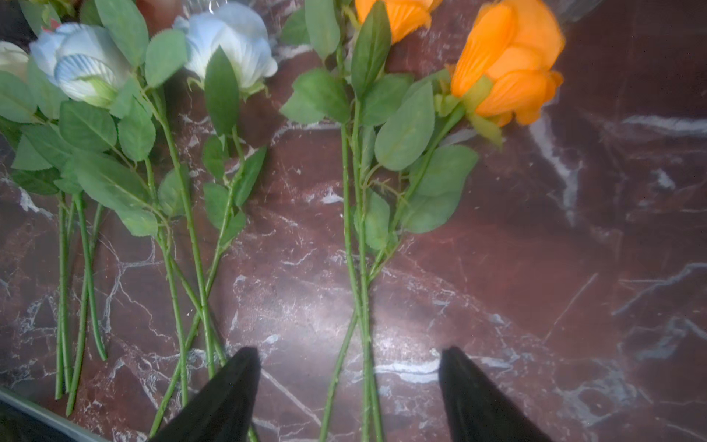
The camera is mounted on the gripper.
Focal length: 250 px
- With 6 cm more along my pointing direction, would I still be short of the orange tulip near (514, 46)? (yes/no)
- yes
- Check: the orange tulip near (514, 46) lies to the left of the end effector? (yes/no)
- no
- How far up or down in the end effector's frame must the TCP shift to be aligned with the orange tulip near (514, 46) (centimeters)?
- Move 10.7 cm up.
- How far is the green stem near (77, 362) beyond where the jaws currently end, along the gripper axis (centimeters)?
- 13.5 cm in the pointing direction.
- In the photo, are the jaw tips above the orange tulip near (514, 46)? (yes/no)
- No.
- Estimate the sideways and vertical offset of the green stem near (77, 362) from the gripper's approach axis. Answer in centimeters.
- You'd move 33.8 cm left and 20.1 cm down.
